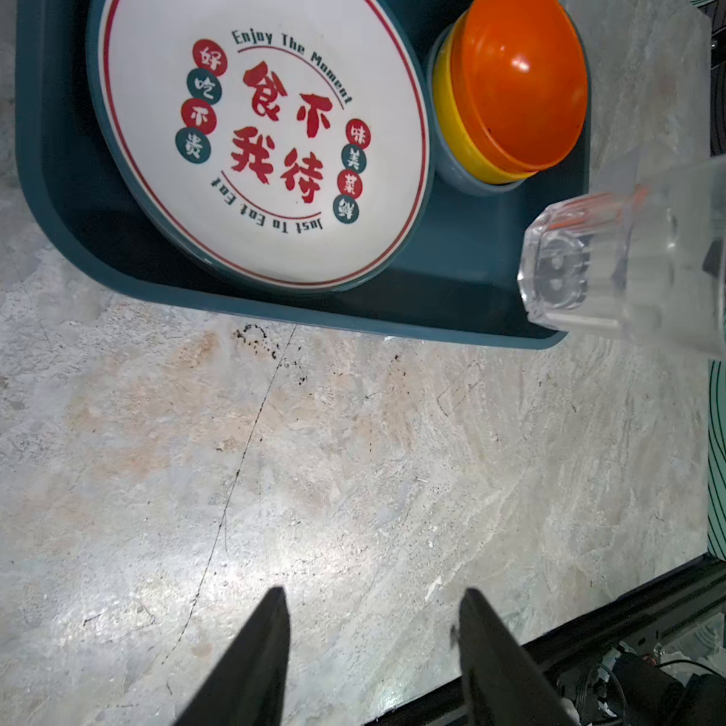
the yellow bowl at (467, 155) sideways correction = right by 7cm
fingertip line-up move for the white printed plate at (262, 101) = left by 6cm and up by 11cm
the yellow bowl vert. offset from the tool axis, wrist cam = up by 9cm
